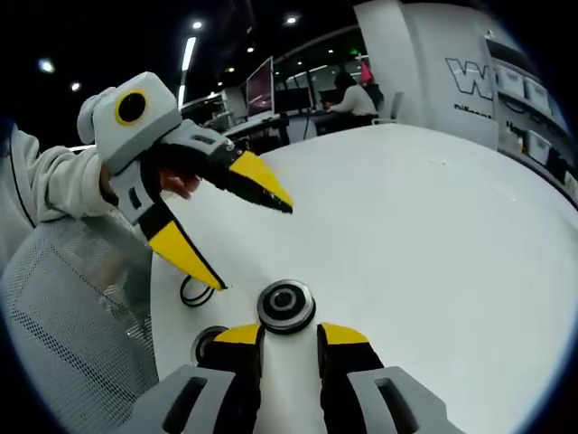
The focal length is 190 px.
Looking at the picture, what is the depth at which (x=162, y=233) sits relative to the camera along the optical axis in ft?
0.29

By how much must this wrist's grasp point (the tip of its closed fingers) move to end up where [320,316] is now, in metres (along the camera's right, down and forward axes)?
(0.018, 0.005, 0.009)

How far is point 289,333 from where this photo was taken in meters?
0.12

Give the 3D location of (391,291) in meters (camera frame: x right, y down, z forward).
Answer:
(0.083, 0.051, 0.136)

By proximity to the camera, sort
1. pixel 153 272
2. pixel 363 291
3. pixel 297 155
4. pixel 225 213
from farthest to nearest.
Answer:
pixel 297 155 > pixel 225 213 > pixel 153 272 > pixel 363 291

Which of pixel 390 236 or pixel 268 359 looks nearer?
pixel 268 359

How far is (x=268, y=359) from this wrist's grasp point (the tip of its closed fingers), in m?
0.04

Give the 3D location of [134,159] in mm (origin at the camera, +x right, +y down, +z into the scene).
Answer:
(-124, -56, 105)

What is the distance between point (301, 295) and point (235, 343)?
0.209ft

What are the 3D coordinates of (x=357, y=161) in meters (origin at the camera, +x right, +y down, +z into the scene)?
(0.145, -0.152, 0.385)

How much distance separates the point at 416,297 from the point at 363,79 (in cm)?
256.6

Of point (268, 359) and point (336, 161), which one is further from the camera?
point (336, 161)

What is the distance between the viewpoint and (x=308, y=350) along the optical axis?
11.5 centimetres

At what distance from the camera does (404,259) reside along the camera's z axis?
0.16m

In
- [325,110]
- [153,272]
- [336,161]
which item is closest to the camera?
[153,272]

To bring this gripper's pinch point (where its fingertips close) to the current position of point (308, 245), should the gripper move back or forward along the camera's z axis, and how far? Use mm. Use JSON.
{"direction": "forward", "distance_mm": 77}

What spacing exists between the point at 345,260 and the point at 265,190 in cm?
10.6

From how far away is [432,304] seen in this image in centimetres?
11.5

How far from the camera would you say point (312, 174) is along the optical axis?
0.36 meters

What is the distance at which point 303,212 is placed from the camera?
0.26m

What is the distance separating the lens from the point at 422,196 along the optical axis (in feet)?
0.77

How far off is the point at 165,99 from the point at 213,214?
0.743ft

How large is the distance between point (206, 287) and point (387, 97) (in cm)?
257.5

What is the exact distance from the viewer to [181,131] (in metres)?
0.12

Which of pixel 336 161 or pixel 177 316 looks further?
pixel 336 161

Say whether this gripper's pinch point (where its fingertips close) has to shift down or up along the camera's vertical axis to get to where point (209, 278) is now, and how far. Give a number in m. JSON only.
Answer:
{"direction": "up", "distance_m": 0.037}

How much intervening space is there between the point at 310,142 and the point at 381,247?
0.54 m
